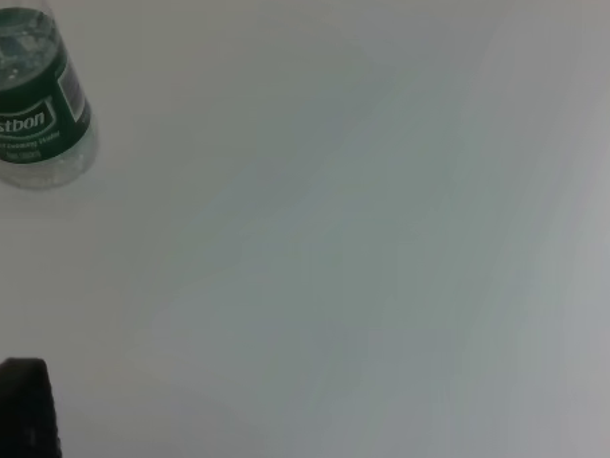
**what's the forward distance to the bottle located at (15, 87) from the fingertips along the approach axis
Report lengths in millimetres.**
260 millimeters.

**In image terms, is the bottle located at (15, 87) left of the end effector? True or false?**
True.

